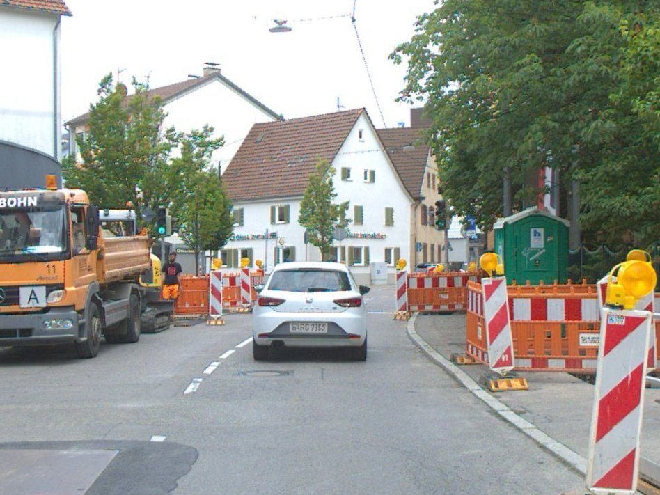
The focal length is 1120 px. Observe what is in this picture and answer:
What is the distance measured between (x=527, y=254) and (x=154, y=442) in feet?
37.1

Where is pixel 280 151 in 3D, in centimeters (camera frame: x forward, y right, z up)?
(7497, -333, 609)

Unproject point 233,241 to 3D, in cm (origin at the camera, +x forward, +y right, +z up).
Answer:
(7399, -636, 40)

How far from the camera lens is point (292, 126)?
7621cm

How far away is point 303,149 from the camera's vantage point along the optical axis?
7330cm

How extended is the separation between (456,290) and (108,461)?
28.3m

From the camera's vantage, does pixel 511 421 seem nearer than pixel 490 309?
Yes

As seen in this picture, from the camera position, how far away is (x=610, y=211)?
15924 mm

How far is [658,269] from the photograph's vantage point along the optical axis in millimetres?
15196

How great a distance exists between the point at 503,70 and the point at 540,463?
1192cm

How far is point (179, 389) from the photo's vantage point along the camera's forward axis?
515 inches

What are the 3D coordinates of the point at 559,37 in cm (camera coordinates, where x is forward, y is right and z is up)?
(1992, 402, 350)

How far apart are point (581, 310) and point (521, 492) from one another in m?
6.16

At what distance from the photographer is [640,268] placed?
16.0m

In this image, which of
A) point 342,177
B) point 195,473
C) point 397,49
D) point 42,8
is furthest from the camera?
point 342,177

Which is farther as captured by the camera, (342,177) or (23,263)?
(342,177)

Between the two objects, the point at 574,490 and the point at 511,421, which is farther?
the point at 511,421

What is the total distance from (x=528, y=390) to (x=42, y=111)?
1228 inches

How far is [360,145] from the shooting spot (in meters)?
72.3

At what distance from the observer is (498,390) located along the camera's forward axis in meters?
13.2

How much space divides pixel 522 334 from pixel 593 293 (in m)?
1.19

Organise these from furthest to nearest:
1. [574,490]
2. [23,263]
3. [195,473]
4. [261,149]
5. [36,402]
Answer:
[261,149] > [23,263] > [36,402] > [195,473] > [574,490]

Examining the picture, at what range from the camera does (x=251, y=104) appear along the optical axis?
79329mm
